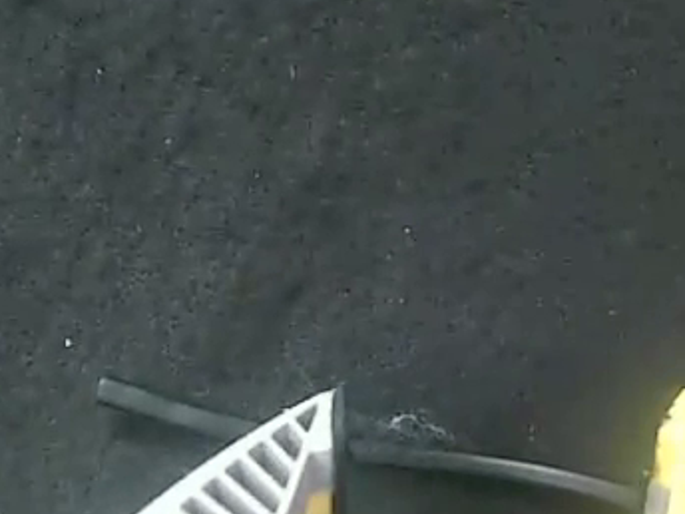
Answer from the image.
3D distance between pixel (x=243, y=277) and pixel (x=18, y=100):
6.4 centimeters
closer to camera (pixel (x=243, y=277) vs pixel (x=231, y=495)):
pixel (x=231, y=495)
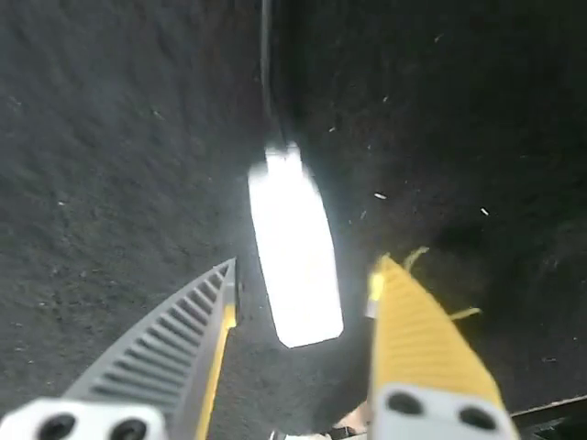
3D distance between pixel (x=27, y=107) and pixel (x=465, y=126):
13.4 centimeters
